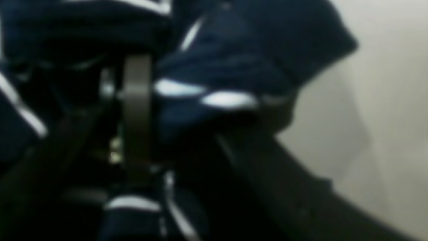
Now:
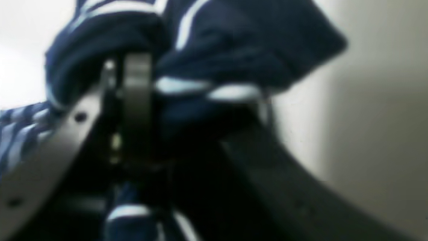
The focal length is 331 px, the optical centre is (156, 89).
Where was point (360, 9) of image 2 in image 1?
out of view
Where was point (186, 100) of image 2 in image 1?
moved
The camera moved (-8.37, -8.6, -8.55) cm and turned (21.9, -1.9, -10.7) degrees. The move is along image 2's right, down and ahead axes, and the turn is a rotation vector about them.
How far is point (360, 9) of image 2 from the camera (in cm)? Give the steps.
Same point in image 1: out of view, so can't triangulate
Estimated depth ≈ 25.7 cm
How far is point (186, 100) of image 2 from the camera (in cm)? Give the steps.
Same point in image 1: it moved, so can't triangulate
Estimated depth ≈ 8.8 cm
